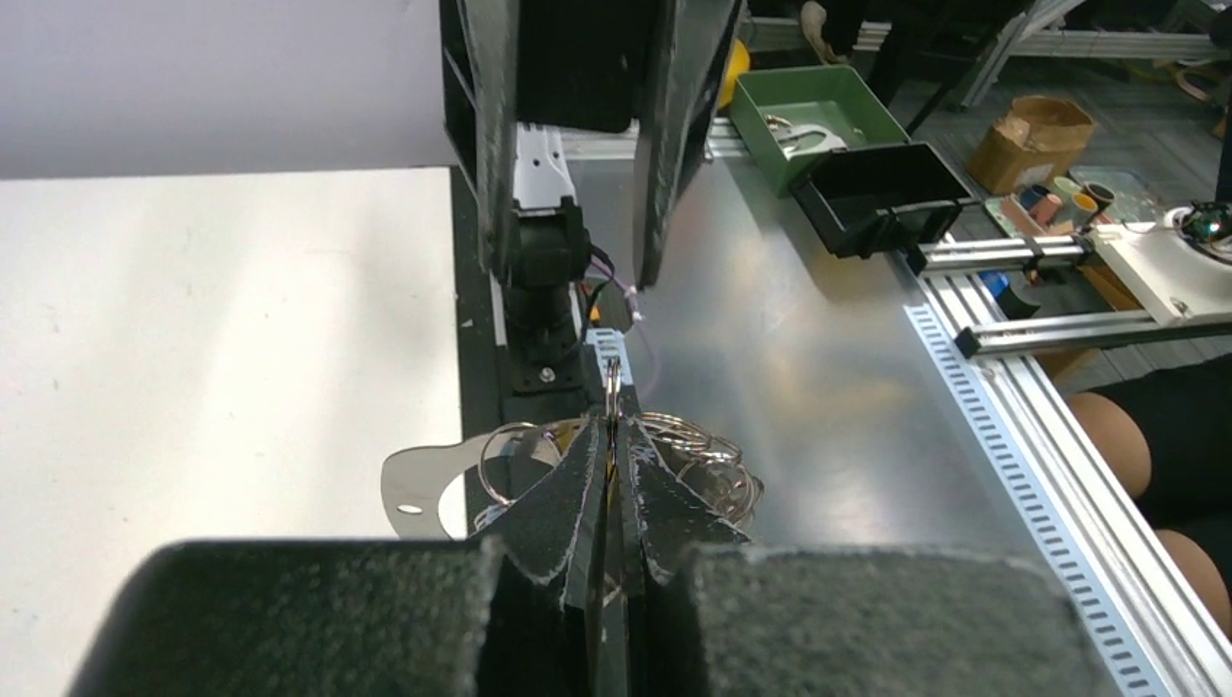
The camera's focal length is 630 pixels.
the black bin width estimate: 184 mm
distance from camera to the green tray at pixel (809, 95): 927 mm
